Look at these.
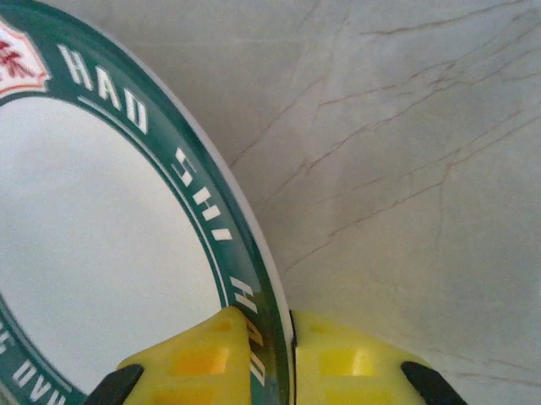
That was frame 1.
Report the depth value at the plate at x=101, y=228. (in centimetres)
11.3
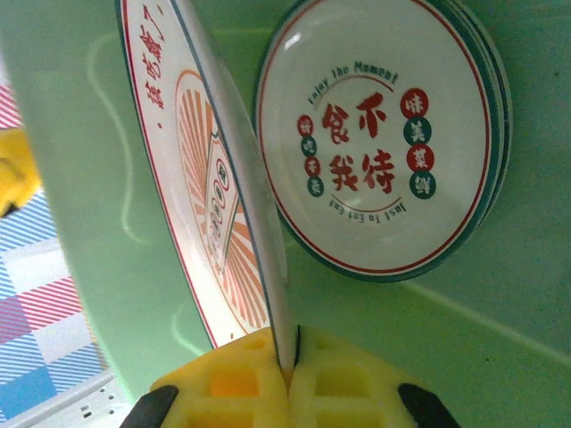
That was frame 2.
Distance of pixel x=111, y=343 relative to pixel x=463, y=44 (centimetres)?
27.2
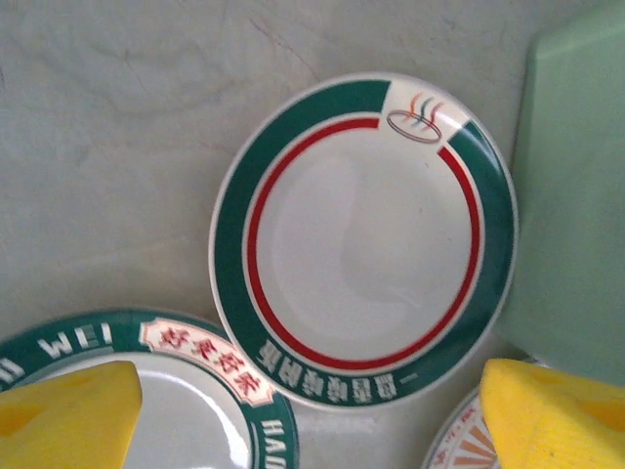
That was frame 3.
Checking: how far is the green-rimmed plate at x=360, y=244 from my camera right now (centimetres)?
22.0
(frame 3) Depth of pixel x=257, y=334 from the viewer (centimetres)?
19.6
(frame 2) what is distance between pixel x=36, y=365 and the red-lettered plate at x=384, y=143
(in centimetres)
79.4
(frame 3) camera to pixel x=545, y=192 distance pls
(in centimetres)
23.7
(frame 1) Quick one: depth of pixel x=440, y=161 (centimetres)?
6.9
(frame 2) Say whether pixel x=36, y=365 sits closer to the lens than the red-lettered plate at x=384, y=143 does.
No.
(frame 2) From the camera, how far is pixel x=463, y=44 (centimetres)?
14.8
